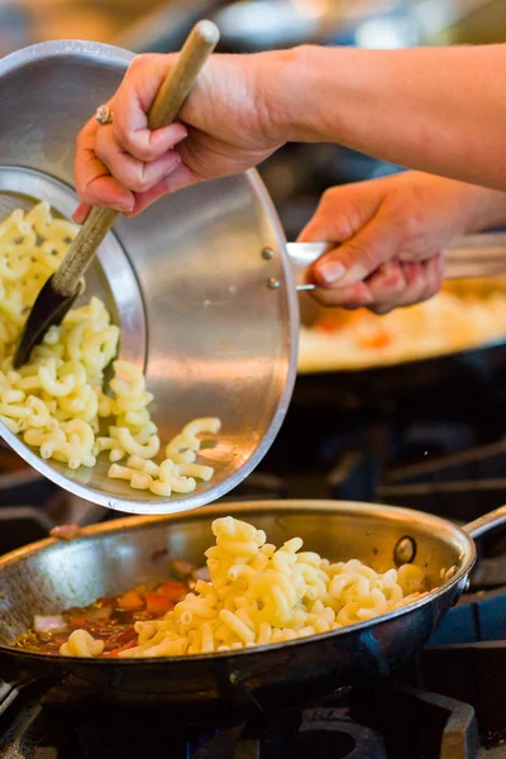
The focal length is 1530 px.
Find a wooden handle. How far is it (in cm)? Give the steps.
Location: (156, 120)
Opposite edges: (60, 292), (211, 22)
Span in pixels = √((211 − 60)² + (292 − 22)²) = 309 px
Physical span ≈ 20.0 cm
Depth = focal length × physical span / span in pixels = 1530 × 20.0 / 309 = 99.0 cm
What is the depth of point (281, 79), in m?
1.04
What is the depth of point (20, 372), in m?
1.16
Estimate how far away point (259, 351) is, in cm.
118.9
